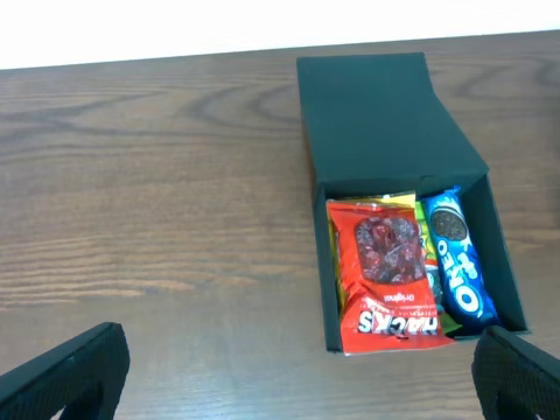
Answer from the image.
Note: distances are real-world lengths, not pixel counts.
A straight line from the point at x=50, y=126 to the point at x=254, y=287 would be 14 in long.
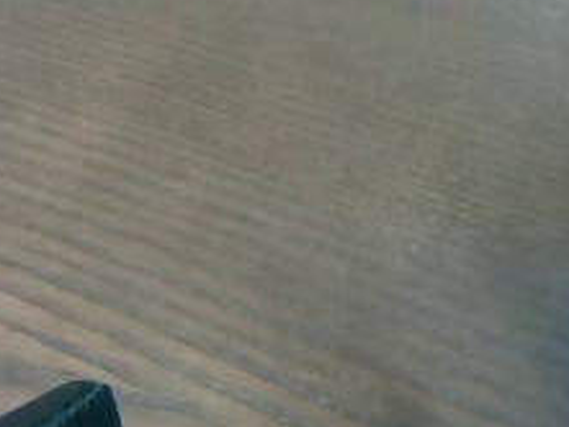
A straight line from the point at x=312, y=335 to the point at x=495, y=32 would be 5 in long.
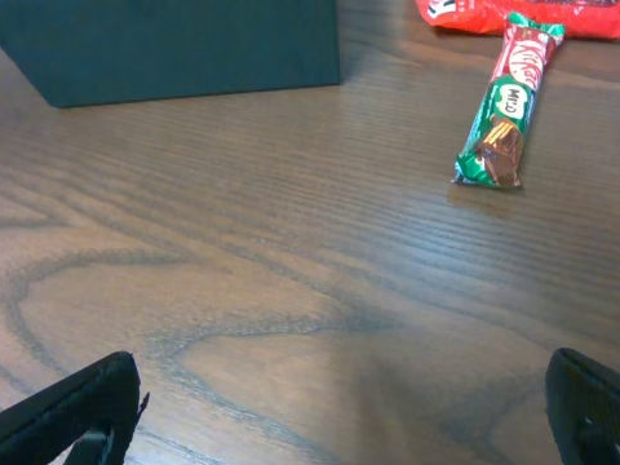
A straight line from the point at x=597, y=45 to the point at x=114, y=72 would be 13 in long.
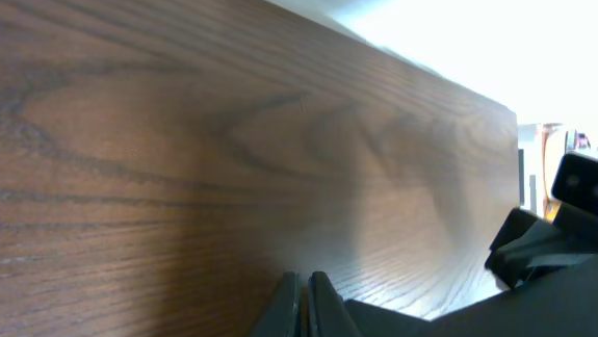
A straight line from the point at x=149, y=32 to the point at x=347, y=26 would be 8 in long.
